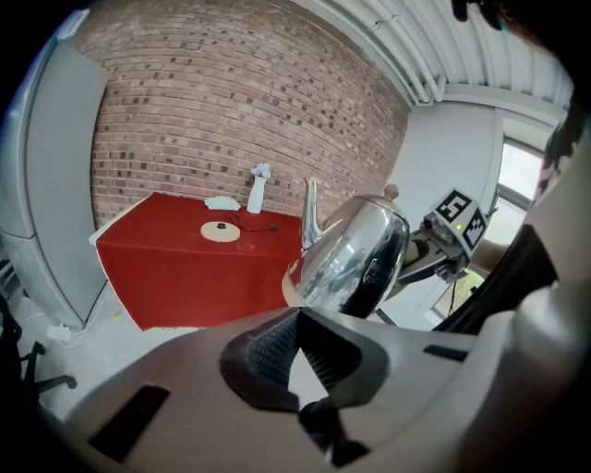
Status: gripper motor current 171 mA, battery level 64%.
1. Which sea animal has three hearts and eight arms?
An octopus has three hearts and eight arms.
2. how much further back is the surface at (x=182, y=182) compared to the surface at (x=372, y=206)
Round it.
The surface at (x=182, y=182) is 56 centimeters farther back.
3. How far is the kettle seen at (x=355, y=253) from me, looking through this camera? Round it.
15 centimeters.
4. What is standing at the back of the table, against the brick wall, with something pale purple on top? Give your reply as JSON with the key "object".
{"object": "white vase with flowers"}
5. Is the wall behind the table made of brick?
Yes, it is.
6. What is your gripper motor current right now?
171 mA
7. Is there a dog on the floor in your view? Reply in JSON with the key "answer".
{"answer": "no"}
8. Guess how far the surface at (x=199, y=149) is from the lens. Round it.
It's roughly 67 centimeters from the lens.
